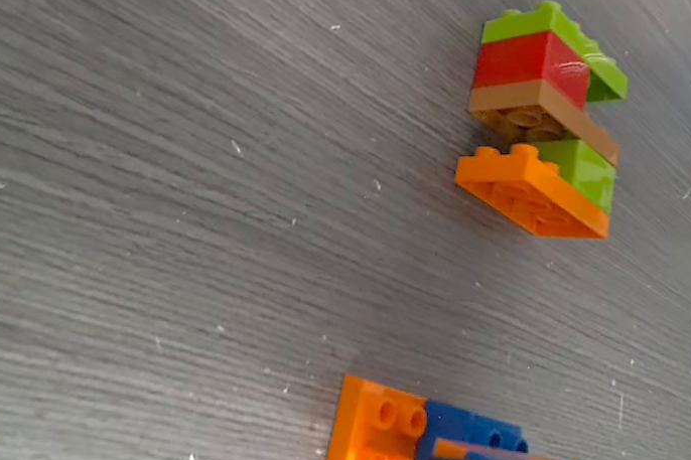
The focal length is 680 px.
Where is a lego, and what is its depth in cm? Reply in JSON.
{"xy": [530, 113], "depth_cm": 26.3}
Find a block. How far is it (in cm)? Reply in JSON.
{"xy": [523, 184], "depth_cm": 25.2}
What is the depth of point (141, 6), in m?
0.184
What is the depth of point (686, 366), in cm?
39.7
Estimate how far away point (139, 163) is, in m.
0.182
